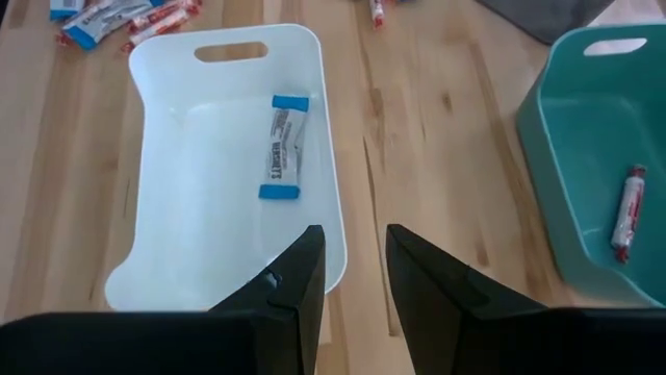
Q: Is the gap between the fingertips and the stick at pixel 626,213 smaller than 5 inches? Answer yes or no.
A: No
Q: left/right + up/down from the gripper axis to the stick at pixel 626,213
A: 9.0 inches right, then 2.4 inches down
